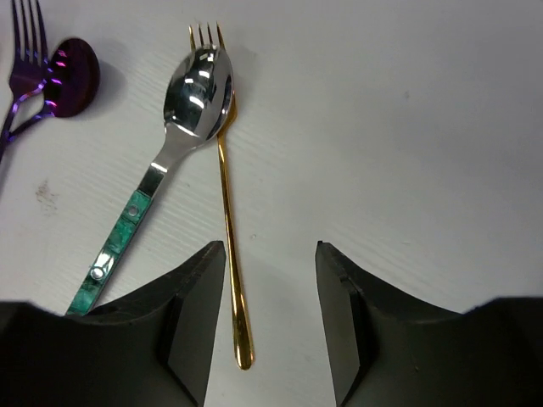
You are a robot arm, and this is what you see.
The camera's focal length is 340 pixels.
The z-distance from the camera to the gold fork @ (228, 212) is 21.0 centimetres.
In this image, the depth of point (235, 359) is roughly 21.2 centimetres.
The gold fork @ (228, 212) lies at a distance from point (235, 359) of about 9.4 centimetres.
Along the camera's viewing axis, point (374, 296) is 8.3 centimetres out.
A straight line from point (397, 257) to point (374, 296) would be 13.5 centimetres long.
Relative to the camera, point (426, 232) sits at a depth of 20.5 centimetres.
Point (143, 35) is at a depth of 21.3 centimetres.
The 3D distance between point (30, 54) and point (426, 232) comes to 27.3 centimetres.
